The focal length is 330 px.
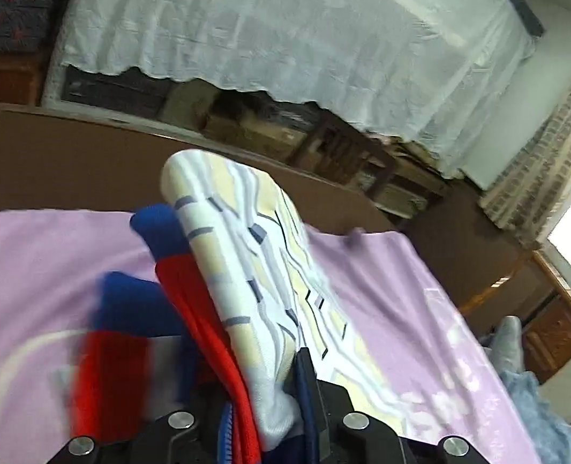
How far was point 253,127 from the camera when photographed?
4.005 ft

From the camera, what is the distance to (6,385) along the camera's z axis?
0.461ft

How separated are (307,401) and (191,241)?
6.0 cm

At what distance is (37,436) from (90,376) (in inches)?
2.29

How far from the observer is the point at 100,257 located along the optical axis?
262mm

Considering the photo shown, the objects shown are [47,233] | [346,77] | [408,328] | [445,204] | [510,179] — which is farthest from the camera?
[445,204]

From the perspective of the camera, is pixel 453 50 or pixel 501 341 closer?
pixel 501 341

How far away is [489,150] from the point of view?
1494mm

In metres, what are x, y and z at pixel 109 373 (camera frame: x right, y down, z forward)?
(-0.114, 0.089, 0.177)

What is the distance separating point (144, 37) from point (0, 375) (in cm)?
96.0

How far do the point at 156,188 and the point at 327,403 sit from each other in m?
0.384

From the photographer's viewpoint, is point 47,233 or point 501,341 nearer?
point 47,233

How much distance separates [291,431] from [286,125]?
4.147 feet

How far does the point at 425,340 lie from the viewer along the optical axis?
1.435ft

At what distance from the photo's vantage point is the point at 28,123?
0.366 meters

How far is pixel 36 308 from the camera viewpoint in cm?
19.4

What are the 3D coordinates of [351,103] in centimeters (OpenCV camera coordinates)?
(26.6, -52.0, 123.3)

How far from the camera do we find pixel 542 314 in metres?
0.777

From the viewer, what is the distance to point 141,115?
1.065 metres

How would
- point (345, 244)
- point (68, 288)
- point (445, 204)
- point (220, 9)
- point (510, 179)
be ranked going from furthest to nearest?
point (445, 204)
point (510, 179)
point (220, 9)
point (345, 244)
point (68, 288)

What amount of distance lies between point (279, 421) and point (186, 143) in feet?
1.770

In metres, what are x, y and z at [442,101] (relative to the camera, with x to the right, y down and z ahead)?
(0.724, -0.624, 1.325)

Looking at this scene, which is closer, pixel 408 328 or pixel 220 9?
pixel 408 328
